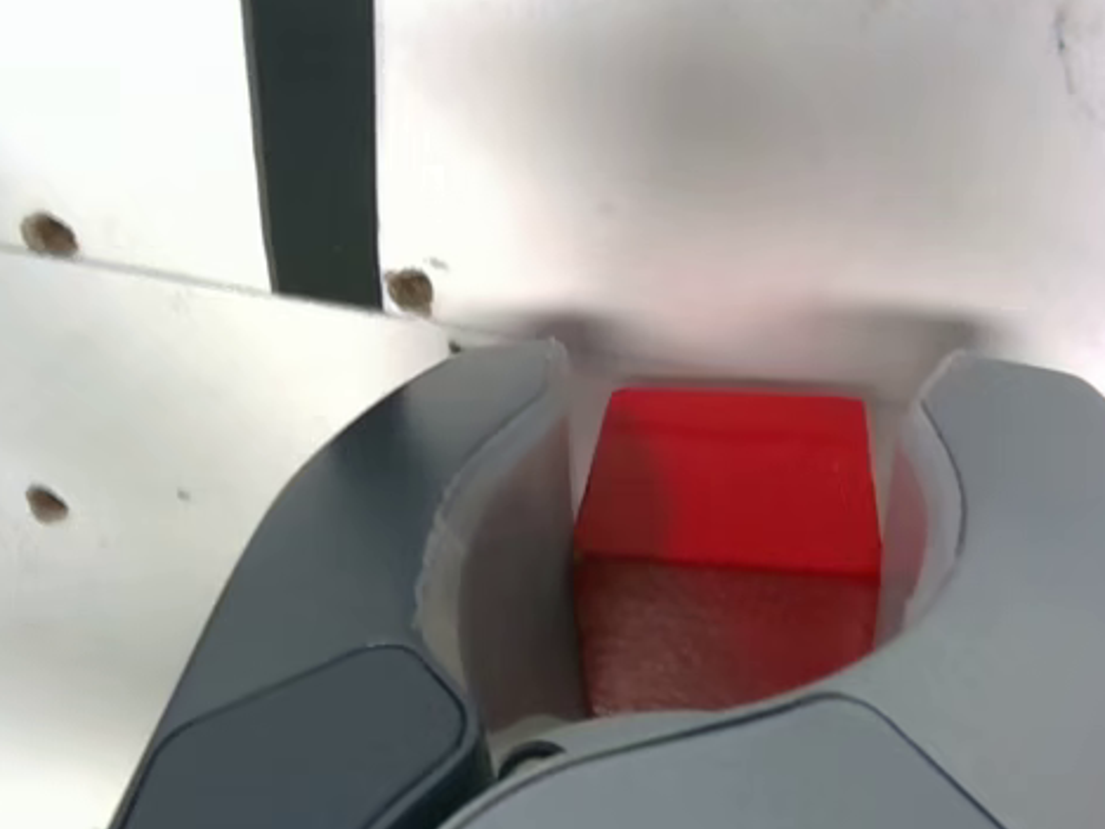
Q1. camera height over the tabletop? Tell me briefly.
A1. The camera is 0.14 m above the tabletop.

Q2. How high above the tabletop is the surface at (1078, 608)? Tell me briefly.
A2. The surface at (1078, 608) is 0.08 m above the tabletop.

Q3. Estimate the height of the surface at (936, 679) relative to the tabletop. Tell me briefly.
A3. Relative to the tabletop, the height of the surface at (936, 679) is 0.09 m.

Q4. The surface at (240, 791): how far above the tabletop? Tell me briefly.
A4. The surface at (240, 791) is 0.10 m above the tabletop.

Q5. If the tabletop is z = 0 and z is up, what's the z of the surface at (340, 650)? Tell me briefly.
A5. The surface at (340, 650) is 0.09 m above the tabletop.

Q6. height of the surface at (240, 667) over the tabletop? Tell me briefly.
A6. The surface at (240, 667) is 0.09 m above the tabletop.

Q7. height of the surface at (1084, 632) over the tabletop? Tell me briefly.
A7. The surface at (1084, 632) is 0.09 m above the tabletop.

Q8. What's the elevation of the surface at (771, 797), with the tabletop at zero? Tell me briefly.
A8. The surface at (771, 797) is 0.10 m above the tabletop.

